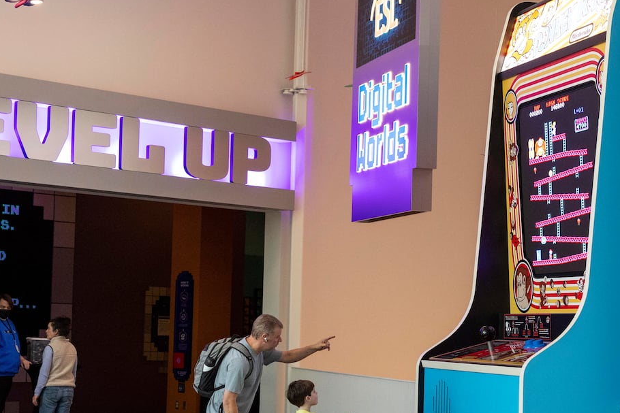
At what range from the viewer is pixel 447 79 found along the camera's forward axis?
1024cm

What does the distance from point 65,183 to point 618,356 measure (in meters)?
4.68

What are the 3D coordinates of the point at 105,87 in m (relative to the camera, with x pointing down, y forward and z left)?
(-1.02, 8.29, 1.76)

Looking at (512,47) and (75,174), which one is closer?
(512,47)

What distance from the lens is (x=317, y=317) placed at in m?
9.14

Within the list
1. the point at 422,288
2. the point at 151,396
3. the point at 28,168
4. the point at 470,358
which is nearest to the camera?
the point at 470,358

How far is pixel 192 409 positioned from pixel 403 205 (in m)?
5.67

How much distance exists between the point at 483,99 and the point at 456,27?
0.83 meters

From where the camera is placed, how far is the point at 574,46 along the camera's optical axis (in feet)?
17.8

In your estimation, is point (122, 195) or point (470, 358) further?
point (122, 195)

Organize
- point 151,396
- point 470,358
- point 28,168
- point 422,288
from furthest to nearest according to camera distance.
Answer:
point 151,396 > point 422,288 > point 28,168 > point 470,358

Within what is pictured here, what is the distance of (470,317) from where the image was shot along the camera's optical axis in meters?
5.85

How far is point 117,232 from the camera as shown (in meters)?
11.6

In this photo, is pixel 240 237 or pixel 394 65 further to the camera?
pixel 240 237

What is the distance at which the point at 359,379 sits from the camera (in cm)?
743

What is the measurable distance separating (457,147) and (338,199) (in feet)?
5.43

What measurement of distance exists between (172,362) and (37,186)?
11.0 ft

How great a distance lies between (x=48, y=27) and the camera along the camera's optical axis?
26.5ft

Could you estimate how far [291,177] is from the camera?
9.16 m

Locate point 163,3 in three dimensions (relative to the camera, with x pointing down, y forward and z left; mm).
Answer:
(-1810, 8644, 1311)

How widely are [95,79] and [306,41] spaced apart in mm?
2118

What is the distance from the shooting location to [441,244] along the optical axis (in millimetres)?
10105

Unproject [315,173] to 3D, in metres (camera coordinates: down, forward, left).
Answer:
(-0.31, 9.23, -0.05)
